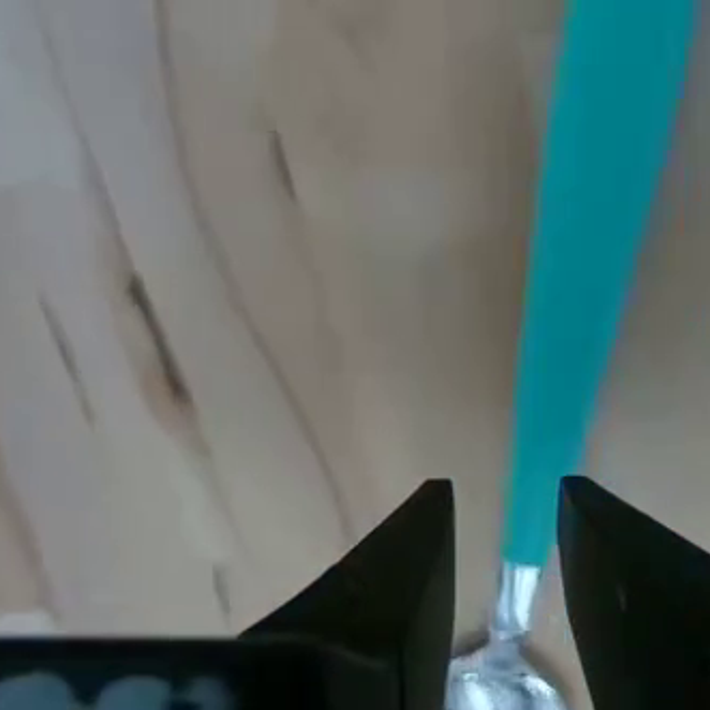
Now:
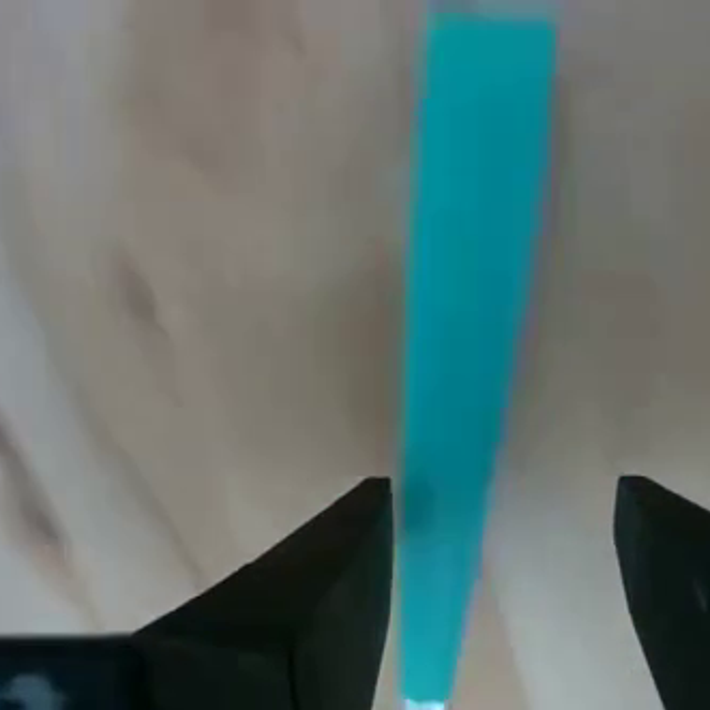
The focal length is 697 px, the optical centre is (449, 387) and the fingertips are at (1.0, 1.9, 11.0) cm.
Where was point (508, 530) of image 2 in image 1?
[617, 404]
